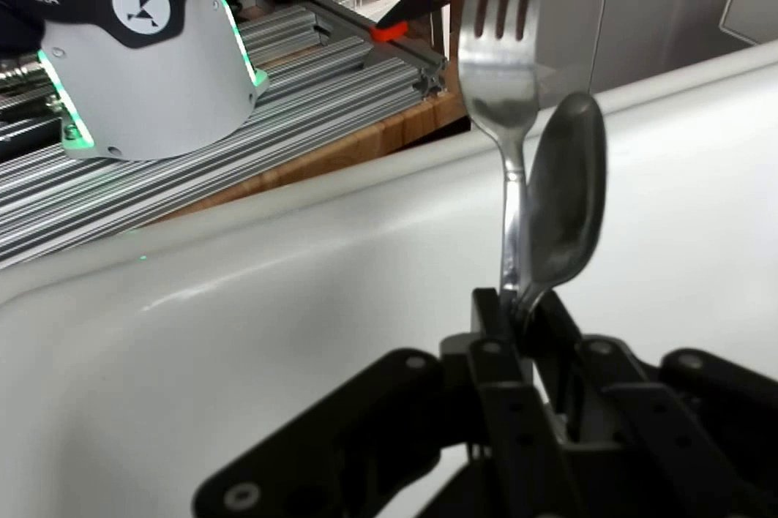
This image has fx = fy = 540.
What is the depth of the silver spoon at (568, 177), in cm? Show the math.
Physical size ≈ 5.3 cm
Edge pixels: (553, 286), (580, 93)
Size in pixels = sqrt((580 - 553)^2 + (286 - 93)^2) = 195 px
Distance = focal length * physical size / size in pixels = 540 * 5.3 / 195 = 14.7 cm
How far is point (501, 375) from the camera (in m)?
0.117
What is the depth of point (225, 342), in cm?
28.3
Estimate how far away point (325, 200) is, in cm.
31.3
